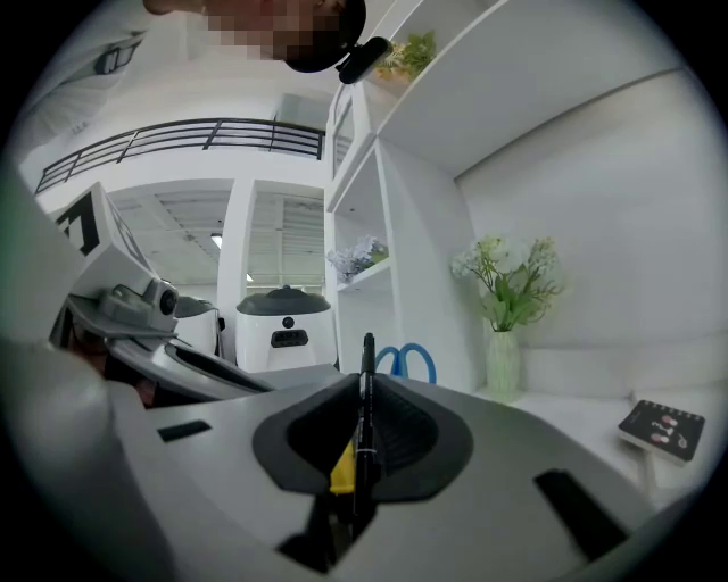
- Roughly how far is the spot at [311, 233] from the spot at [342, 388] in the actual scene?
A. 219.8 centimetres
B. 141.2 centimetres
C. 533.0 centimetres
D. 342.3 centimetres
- D
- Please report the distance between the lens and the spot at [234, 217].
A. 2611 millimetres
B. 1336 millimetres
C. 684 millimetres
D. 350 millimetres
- B
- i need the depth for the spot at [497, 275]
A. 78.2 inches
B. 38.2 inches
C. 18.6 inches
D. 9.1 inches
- D
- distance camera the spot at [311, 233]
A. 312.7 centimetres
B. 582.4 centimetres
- A
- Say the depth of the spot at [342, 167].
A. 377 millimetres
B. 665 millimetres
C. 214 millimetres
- A
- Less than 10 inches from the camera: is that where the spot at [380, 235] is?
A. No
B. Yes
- A
